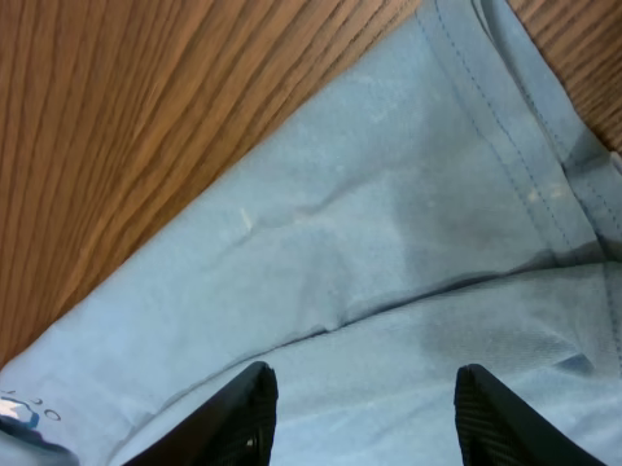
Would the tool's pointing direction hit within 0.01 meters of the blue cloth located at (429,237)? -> no
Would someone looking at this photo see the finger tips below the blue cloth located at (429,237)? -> yes
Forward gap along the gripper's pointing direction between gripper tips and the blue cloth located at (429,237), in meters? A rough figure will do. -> 0.08 meters
